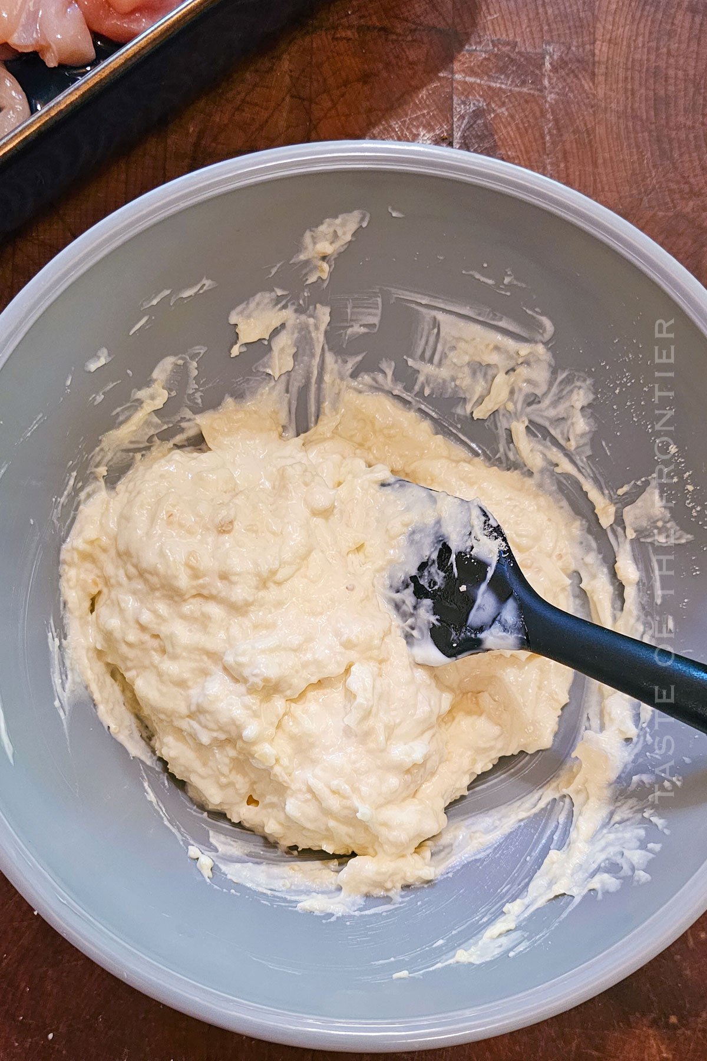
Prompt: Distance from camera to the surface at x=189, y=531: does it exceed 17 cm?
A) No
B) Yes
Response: B)

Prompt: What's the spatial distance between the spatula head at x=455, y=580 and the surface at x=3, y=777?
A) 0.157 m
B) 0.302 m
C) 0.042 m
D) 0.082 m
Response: A)

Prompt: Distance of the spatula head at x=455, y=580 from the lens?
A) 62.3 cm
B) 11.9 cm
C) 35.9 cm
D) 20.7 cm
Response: C)

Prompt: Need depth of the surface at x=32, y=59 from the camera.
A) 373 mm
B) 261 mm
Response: A)

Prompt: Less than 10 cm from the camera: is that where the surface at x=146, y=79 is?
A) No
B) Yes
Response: A)

